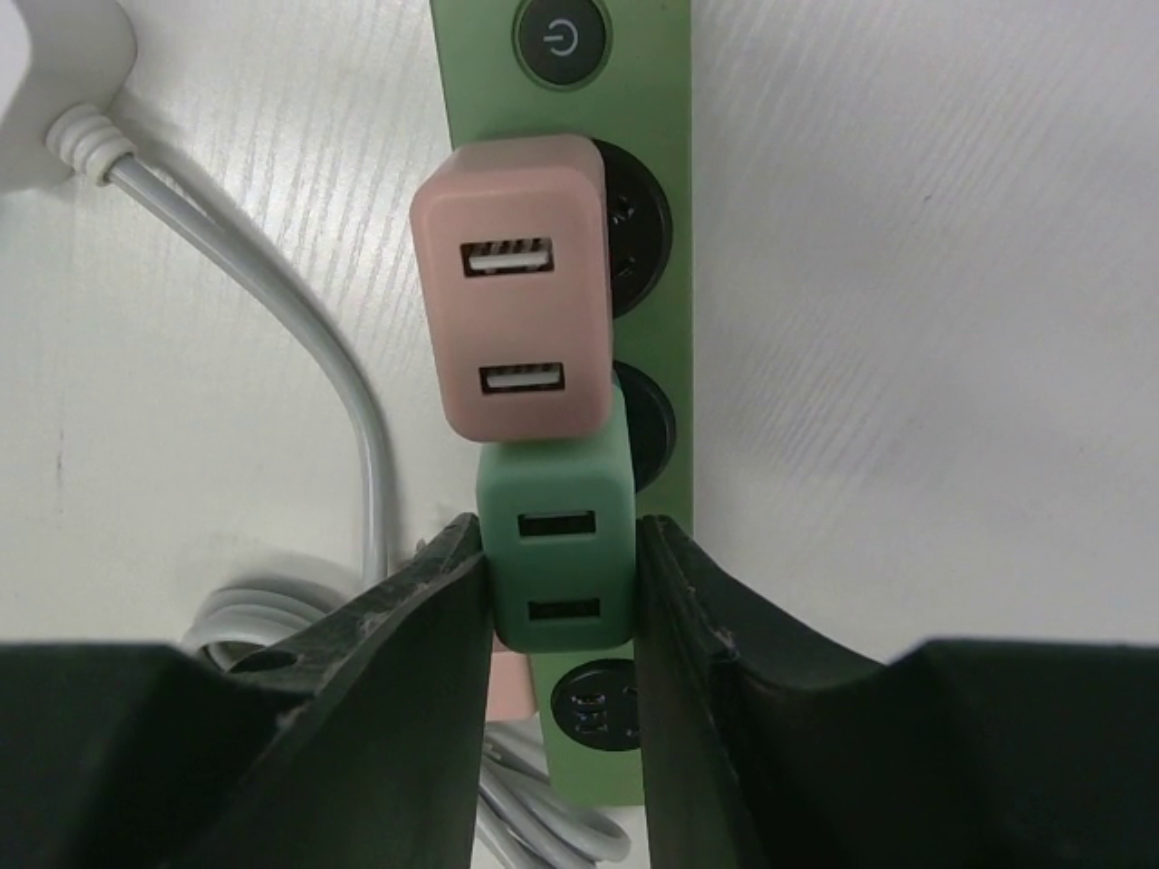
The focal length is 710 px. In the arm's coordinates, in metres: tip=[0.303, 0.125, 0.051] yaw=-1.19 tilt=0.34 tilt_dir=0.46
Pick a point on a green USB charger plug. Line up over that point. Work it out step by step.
Green USB charger plug: at (556, 498)
Where the gripper would land: (571, 409)
Error right in the image ≈ 0.000 m
Error up in the image ≈ 0.025 m (as if seen from straight overhead; perspective puts the point's pixel below the landing spot)
Image right, in the arm's axes = (cos(yaw), sin(yaw)) = (cos(-1.19), sin(-1.19)) = (0.372, -0.928)
Image up, in the arm's axes = (-sin(yaw), cos(yaw)) = (0.928, 0.372)
Move = error right × image right + error up × image up = 0.000 × (0.372, -0.928) + 0.025 × (0.928, 0.372) = (0.023, 0.009) m
New position = tip + move = (0.303, 0.125) + (0.023, 0.009) = (0.326, 0.134) m
Distance to move = √(0.023² + 0.009²) = 0.025 m
Already lined up (within 0.02 m)? 0.025 ≥ 0.02, so no
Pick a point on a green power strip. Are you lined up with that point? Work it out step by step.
Green power strip: at (533, 67)
Where the gripper would land: (571, 409)
Error right in the image ≈ -0.006 m
Error up in the image ≈ 0.083 m
Image right, in the arm's axes = (cos(yaw), sin(yaw)) = (cos(-1.19), sin(-1.19)) = (0.372, -0.928)
Image up, in the arm's axes = (-sin(yaw), cos(yaw)) = (0.928, 0.372)
Move = error right × image right + error up × image up = -0.006 × (0.372, -0.928) + 0.083 × (0.928, 0.372) = (0.075, 0.036) m
New position = tip + move = (0.303, 0.125) + (0.075, 0.036) = (0.378, 0.161) m
Distance to move = √(0.075² + 0.036²) = 0.083 m
Lined up (within 0.02 m)? 0.083 ≥ 0.02, so no
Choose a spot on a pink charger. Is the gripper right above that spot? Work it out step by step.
Pink charger: at (509, 225)
Where the gripper would land: (571, 409)
Error right in the image ≈ -0.005 m
Error up in the image ≈ 0.068 m
Image right, in the arm's axes = (cos(yaw), sin(yaw)) = (cos(-1.19), sin(-1.19)) = (0.372, -0.928)
Image up, in the arm's axes = (-sin(yaw), cos(yaw)) = (0.928, 0.372)
Move = error right × image right + error up × image up = -0.005 × (0.372, -0.928) + 0.068 × (0.928, 0.372) = (0.061, 0.030) m
New position = tip + move = (0.303, 0.125) + (0.061, 0.030) = (0.364, 0.155) m
Distance to move = √(0.061² + 0.030²) = 0.068 m
Lined up (within 0.02 m)? 0.068 ≥ 0.02, so no
